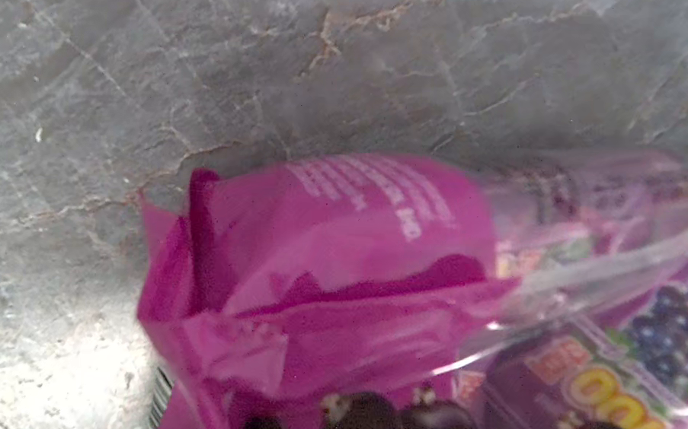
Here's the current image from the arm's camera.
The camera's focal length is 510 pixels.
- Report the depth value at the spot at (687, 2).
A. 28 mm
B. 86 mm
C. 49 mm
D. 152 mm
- D
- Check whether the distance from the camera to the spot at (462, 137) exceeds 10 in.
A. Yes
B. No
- B
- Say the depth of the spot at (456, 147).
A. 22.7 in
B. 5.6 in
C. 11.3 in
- B
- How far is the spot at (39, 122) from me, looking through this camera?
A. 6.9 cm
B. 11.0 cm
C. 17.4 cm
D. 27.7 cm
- B
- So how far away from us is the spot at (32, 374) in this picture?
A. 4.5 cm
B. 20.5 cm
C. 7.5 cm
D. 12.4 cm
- D
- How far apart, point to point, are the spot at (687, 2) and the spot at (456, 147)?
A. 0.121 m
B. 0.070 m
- B
